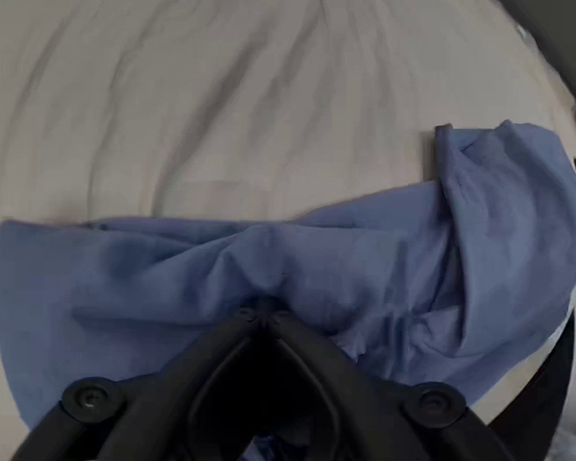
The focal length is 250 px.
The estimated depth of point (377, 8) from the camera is 0.166 m.
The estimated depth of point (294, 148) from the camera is 0.129 m.
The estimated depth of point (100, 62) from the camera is 0.117 m.
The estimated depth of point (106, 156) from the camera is 0.112 m.
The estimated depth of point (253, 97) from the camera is 0.130 m.
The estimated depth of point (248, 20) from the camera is 0.139 m.
